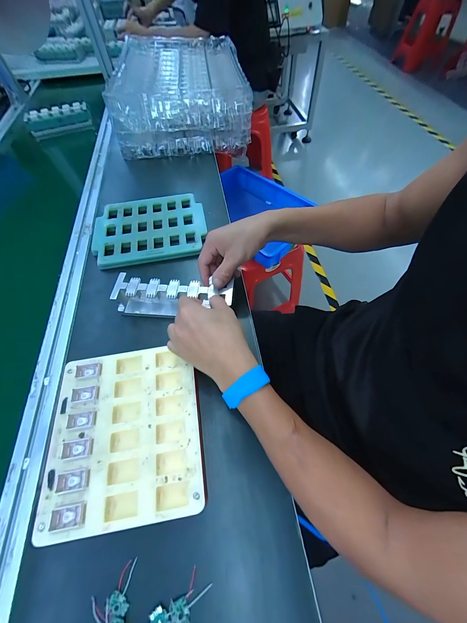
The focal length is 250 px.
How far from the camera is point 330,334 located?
44.8 cm

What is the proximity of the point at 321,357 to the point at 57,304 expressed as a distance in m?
0.479

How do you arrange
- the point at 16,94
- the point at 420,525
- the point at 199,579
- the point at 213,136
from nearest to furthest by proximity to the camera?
the point at 420,525
the point at 199,579
the point at 213,136
the point at 16,94

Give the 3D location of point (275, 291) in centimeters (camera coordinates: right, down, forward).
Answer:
(23.6, -11.4, 138.9)

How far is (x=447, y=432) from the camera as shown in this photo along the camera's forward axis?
0.228 metres

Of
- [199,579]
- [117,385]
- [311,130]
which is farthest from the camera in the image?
[311,130]

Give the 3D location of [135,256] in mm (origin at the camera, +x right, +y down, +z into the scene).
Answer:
(-185, -104, 467)

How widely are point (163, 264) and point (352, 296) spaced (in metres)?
1.121

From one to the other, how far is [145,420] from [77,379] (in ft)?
0.373

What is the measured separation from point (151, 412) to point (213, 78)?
0.857 metres

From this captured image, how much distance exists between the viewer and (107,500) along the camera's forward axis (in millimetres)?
269

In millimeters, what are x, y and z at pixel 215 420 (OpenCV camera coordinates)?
(-24, 143, 324)

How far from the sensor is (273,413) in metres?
0.252

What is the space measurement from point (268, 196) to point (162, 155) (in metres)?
0.420

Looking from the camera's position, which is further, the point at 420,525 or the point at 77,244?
the point at 77,244

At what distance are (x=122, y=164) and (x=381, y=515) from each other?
0.875 meters

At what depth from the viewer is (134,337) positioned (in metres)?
0.403

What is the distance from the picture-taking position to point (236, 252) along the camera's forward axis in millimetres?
370

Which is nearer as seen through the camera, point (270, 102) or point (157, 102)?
point (157, 102)

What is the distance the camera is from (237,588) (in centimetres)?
24.8

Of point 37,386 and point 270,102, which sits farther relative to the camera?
point 270,102

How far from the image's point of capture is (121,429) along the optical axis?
0.305 m

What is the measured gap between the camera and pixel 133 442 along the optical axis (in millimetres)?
297
